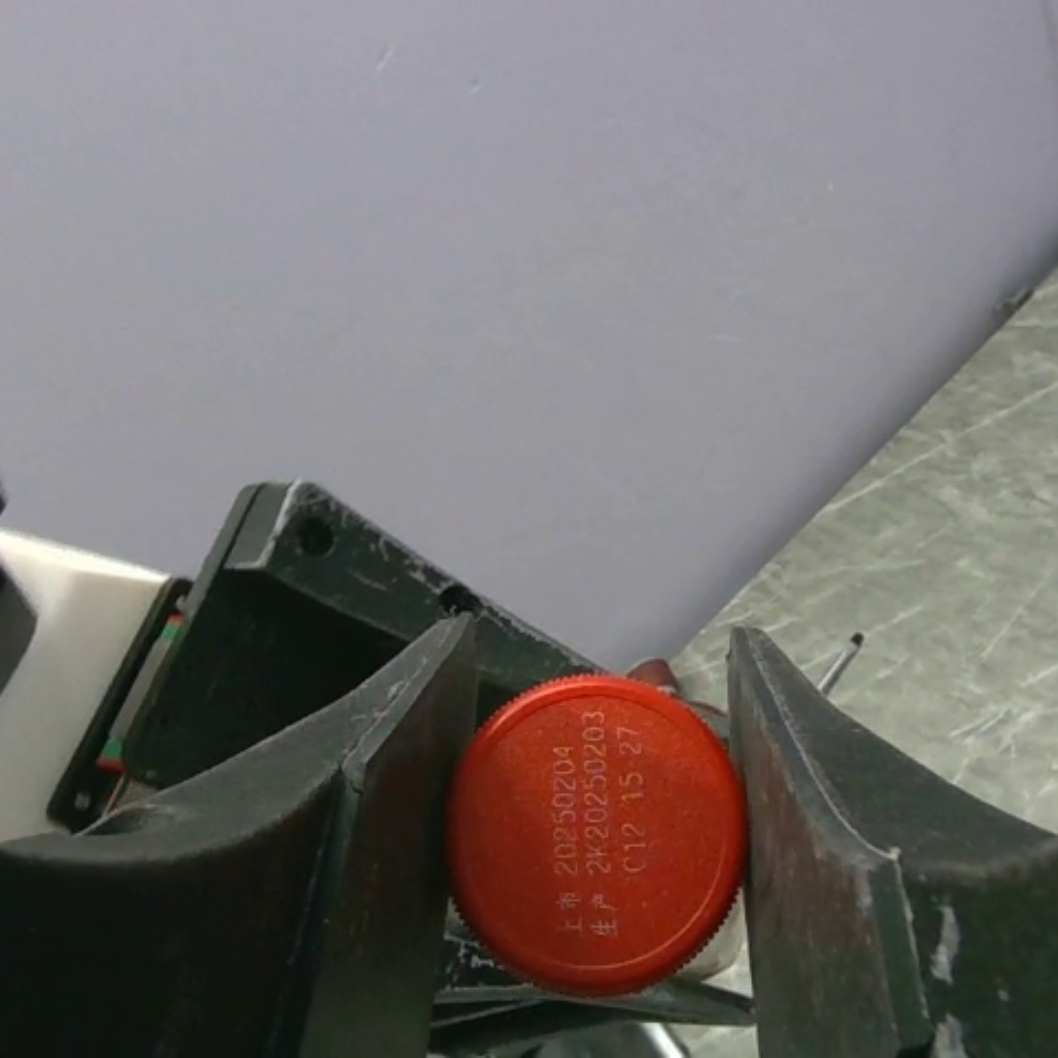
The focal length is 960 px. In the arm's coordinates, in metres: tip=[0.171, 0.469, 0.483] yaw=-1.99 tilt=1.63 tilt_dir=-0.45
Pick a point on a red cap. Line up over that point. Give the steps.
Red cap: at (598, 799)
Spot straight below the gripper: below the image
Error right in the image ≈ 0.007 m
Error up in the image ≈ -0.034 m (measured in the arm's xy plane; from this camera angle, the point appears above the landing spot)
Image right, in the arm's axes = (cos(yaw), sin(yaw)) = (cos(-1.99), sin(-1.99)) = (-0.407, -0.913)
Image up, in the arm's axes = (-sin(yaw), cos(yaw)) = (0.913, -0.407)
Move = error right × image right + error up × image up = 0.007 × (-0.407, -0.913) + (-0.034) × (0.913, -0.407) = (-0.034, 0.007) m
Target = tip + move = (0.171, 0.469) + (-0.034, 0.007) = (0.137, 0.476) m
Distance to move = √((-0.034)² + 0.007²) = 0.035 m
Lined up already (within 0.02 m)? 0.035 ≥ 0.02, so no
